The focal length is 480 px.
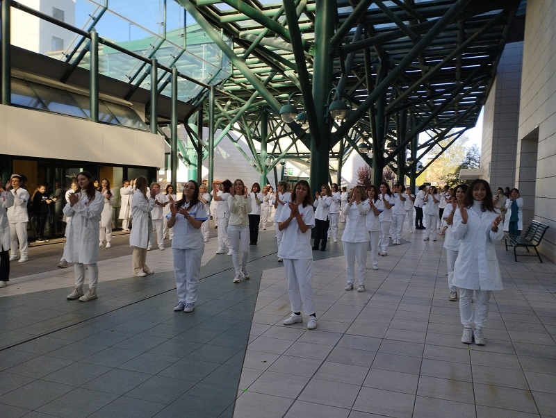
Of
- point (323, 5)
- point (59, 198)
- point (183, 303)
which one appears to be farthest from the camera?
point (59, 198)

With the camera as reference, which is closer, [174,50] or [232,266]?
[232,266]

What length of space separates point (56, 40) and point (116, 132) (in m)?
3.34

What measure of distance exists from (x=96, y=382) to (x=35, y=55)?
13.1m

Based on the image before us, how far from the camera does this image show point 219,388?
4.17m

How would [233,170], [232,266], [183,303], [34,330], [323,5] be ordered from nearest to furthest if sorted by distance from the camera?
[34,330], [183,303], [232,266], [323,5], [233,170]

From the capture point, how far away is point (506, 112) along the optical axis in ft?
79.4

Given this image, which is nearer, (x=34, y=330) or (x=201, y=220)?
(x=34, y=330)

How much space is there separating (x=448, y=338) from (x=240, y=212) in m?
4.46

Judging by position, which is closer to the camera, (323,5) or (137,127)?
(323,5)

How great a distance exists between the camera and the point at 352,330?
5.85m

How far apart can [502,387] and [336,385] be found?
1.46 metres

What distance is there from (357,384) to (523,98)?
15.5 meters

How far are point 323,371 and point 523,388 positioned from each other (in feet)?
5.76

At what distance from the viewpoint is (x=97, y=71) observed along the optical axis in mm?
15617

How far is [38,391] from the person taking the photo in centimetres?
404

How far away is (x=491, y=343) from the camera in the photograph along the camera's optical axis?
5.45 meters

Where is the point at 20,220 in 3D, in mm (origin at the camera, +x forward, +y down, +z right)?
(10703, 256, -5741)

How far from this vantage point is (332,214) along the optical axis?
52.7 feet

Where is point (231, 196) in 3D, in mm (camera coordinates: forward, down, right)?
(9078, -243, -874)

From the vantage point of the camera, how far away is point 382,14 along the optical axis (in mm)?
17109

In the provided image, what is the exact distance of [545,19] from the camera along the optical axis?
42.8ft

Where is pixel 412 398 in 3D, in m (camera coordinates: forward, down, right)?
(3.97, 1.57, 1.11)
